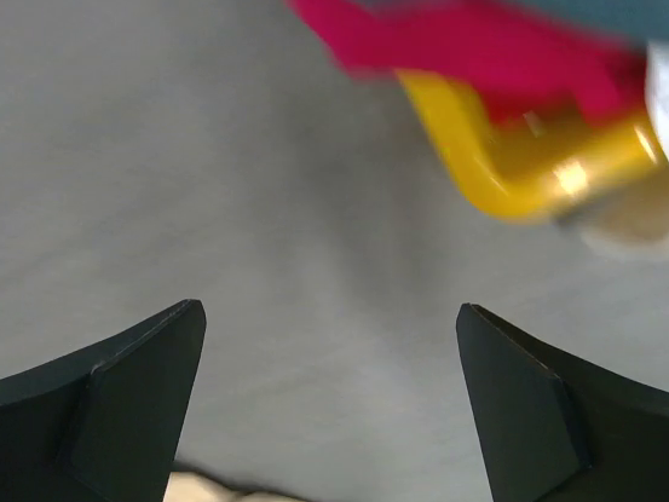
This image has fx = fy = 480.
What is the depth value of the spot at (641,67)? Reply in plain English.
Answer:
12.4 centimetres, roughly.
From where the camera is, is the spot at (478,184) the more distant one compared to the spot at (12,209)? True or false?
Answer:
False.
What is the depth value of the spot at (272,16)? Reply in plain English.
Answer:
It's 20.2 centimetres away.
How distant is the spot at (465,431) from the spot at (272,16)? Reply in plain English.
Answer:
Looks like 20.9 centimetres.
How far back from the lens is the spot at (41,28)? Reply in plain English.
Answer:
I'd say 22.3 centimetres.
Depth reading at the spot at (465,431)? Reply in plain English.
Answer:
It's roughly 22.7 centimetres from the lens.
